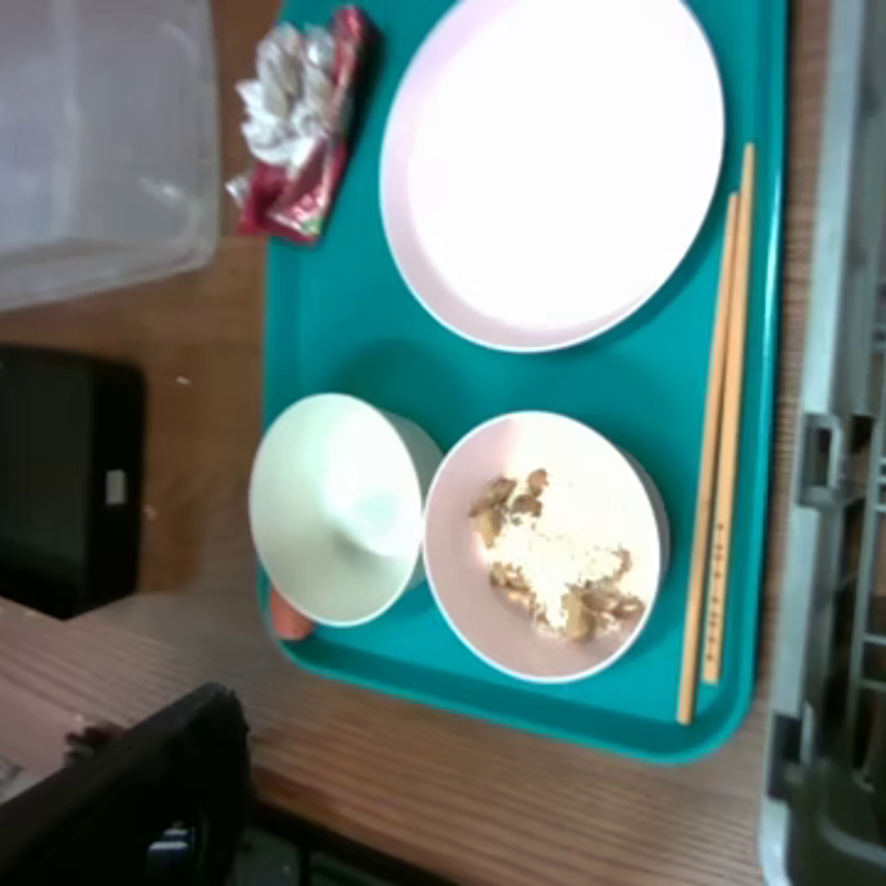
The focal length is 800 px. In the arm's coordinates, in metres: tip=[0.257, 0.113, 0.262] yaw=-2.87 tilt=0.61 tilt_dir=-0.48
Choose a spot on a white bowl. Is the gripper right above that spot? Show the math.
White bowl: pixel (345, 458)
Where the gripper would land: (814, 540)
Gap right in the image ≈ -0.270 m
Gap up in the image ≈ 0.013 m
Image right, in the arm's axes = (cos(yaw), sin(yaw)) = (cos(-2.87), sin(-2.87)) = (-0.963, -0.268)
Image up, in the arm's axes = (-sin(yaw), cos(yaw)) = (0.268, -0.963)
Move = gap right × image right + gap up × image up = -0.270 × (-0.963, -0.268) + 0.013 × (0.268, -0.963) = (0.263, 0.060) m
New position = tip + move = (0.257, 0.113) + (0.263, 0.060) = (0.520, 0.173) m
Distance to move = √(0.263² + 0.060²) = 0.270 m
Lined up (within 0.02 m)? 0.270 ≥ 0.02, so no
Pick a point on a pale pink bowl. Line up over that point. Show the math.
Pale pink bowl: pixel (525, 441)
Where the gripper would land: (814, 540)
Gap right in the image ≈ -0.148 m
Gap up in the image ≈ 0.026 m
Image right, in the arm's axes = (cos(yaw), sin(yaw)) = (cos(-2.87), sin(-2.87)) = (-0.963, -0.268)
Image up, in the arm's axes = (-sin(yaw), cos(yaw)) = (0.268, -0.963)
Move = gap right × image right + gap up × image up = -0.148 × (-0.963, -0.268) + 0.026 × (0.268, -0.963) = (0.149, 0.015) m
New position = tip + move = (0.257, 0.113) + (0.149, 0.015) = (0.406, 0.128) m
Distance to move = √(0.149² + 0.015²) = 0.150 m
Lined up before the move (within 0.02 m)? 0.150 ≥ 0.02, so no
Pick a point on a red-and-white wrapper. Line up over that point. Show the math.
Red-and-white wrapper: pixel (301, 87)
Where the gripper would land: (814, 540)
Gap right in the image ≈ -0.288 m
Gap up in the image ≈ 0.218 m
Image right, in the arm's axes = (cos(yaw), sin(yaw)) = (cos(-2.87), sin(-2.87)) = (-0.963, -0.268)
Image up, in the arm's axes = (-sin(yaw), cos(yaw)) = (0.268, -0.963)
Move = gap right × image right + gap up × image up = -0.288 × (-0.963, -0.268) + 0.218 × (0.268, -0.963) = (0.336, -0.133) m
New position = tip + move = (0.257, 0.113) + (0.336, -0.133) = (0.593, -0.020) m
Distance to move = √(0.336² + (-0.133)²) = 0.361 m
Lined up before the move (within 0.02 m)? 0.361 ≥ 0.02, so no
